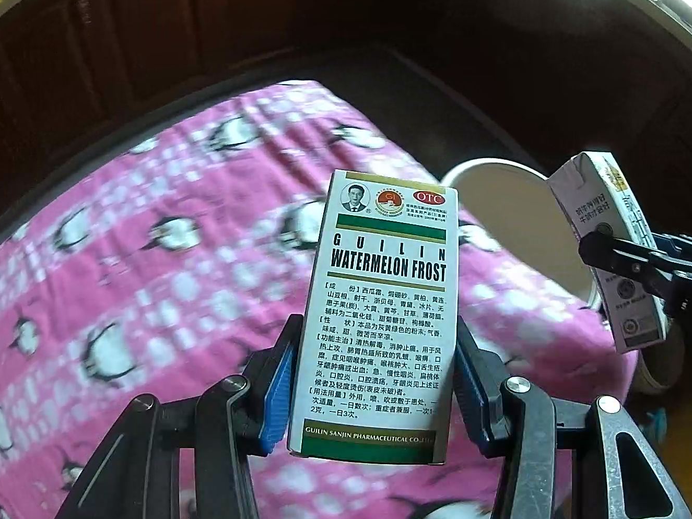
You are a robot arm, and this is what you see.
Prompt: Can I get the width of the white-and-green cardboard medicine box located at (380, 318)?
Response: 4.9 cm

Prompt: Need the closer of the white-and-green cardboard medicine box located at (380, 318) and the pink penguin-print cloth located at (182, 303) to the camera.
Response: the white-and-green cardboard medicine box

